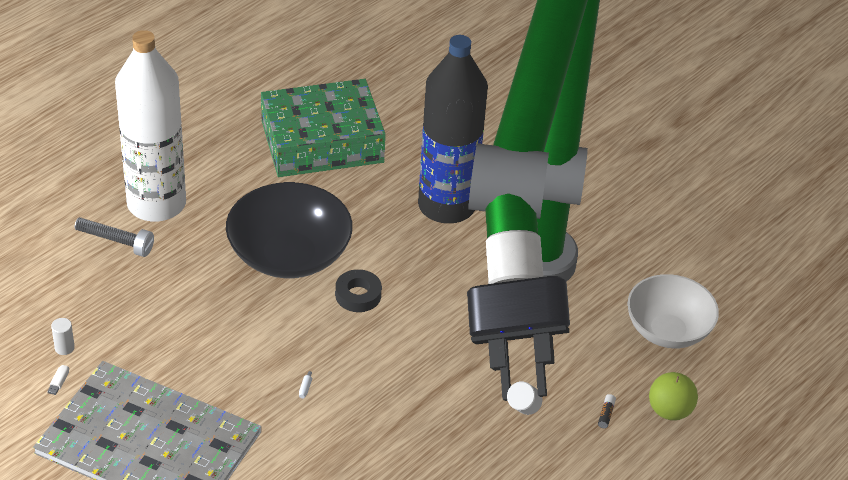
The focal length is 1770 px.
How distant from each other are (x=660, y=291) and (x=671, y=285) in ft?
0.06

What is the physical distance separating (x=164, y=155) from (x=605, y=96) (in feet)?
2.46

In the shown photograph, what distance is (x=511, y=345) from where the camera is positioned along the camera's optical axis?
2.47 m

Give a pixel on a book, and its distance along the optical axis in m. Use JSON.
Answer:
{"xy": [144, 432], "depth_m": 2.311}

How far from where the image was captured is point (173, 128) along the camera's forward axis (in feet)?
8.19

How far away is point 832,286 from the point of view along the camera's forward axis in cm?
257.8

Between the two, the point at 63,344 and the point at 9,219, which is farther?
the point at 9,219

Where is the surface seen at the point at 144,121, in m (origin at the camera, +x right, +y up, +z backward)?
(-0.389, 0.165, -2.463)

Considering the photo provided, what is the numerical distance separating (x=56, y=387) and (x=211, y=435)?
0.745ft

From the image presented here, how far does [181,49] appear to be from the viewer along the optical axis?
9.458ft

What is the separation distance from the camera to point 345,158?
2.69 metres

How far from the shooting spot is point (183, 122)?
2758 millimetres

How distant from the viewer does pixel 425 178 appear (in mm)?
2591

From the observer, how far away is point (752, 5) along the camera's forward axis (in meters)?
3.04

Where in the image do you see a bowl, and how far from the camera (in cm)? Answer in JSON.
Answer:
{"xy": [672, 310], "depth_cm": 252.2}

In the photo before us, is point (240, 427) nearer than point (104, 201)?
Yes

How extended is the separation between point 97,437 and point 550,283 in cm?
66.0

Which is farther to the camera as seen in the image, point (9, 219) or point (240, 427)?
point (9, 219)

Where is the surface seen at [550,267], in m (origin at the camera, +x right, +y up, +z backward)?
(0.181, -0.039, -2.528)
